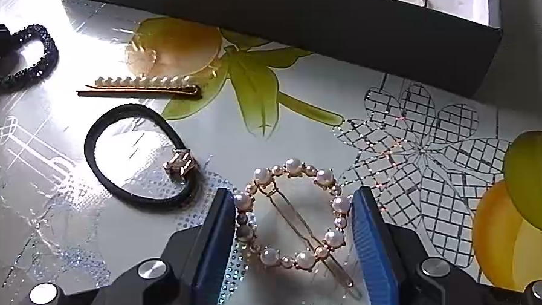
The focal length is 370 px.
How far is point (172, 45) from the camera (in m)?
0.192
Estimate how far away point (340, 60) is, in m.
0.182
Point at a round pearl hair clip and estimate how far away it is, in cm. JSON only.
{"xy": [263, 183], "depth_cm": 13.1}
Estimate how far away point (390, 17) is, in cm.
15.1
